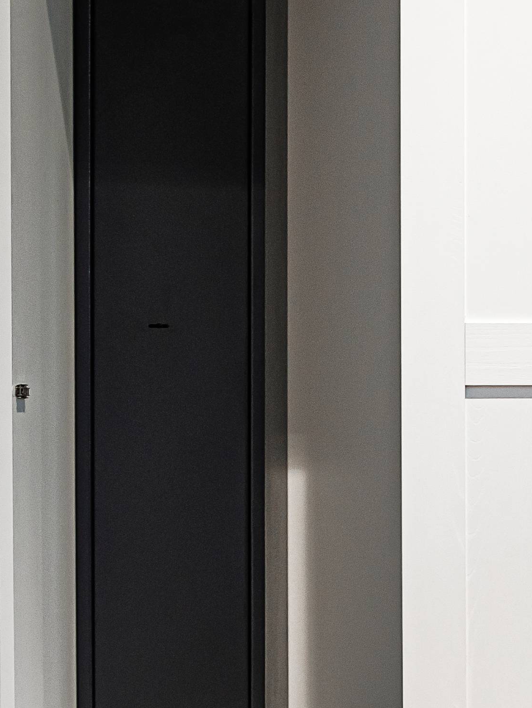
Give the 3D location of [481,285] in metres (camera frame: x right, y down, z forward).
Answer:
(0.35, -0.11, 1.78)

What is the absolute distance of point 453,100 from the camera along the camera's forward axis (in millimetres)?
1790

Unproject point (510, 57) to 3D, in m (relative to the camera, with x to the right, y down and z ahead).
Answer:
(0.40, -0.48, 1.79)

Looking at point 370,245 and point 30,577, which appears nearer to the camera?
point 30,577

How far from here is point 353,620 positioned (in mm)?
2331

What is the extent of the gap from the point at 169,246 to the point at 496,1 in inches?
28.5

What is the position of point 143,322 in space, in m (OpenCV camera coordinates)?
(-0.23, -0.06, 2.09)

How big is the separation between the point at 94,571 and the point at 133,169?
0.75 metres

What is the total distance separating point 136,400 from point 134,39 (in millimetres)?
670

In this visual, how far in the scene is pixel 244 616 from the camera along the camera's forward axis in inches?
81.9

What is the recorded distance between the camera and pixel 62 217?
6.78 feet

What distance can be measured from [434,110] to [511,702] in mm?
963

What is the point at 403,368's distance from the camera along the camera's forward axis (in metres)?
1.78

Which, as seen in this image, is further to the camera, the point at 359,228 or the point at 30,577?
the point at 359,228

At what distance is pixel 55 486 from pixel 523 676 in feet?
2.90

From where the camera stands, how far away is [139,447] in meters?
2.09

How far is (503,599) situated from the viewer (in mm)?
1756

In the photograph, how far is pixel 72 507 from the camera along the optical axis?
2104mm

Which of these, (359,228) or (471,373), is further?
(359,228)

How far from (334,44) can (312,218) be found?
14.5 inches

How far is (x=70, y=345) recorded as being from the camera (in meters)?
2.10
